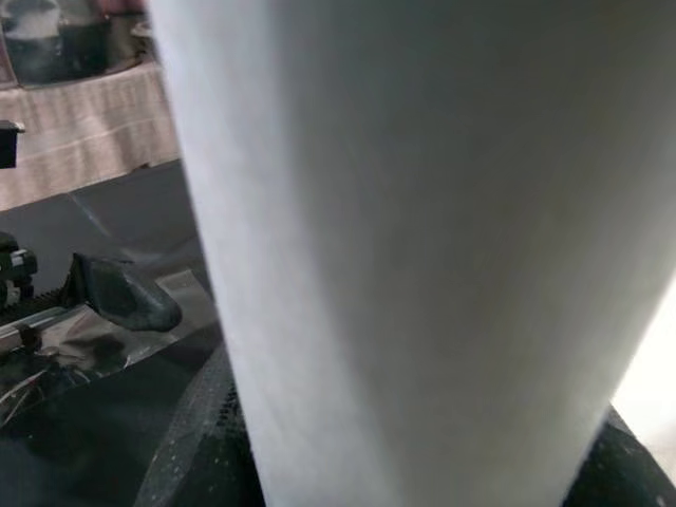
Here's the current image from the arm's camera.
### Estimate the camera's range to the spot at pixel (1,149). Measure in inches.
Roughly 8.1 inches.

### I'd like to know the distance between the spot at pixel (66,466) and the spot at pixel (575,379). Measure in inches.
Roughly 10.3 inches.

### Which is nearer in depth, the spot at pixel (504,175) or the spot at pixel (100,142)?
The spot at pixel (504,175).

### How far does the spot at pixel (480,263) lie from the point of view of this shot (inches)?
Roughly 2.0 inches.

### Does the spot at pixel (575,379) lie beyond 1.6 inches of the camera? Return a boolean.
True

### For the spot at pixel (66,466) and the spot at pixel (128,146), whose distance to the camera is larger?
The spot at pixel (128,146).

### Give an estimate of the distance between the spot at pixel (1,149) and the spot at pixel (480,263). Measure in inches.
Roughly 9.6 inches.

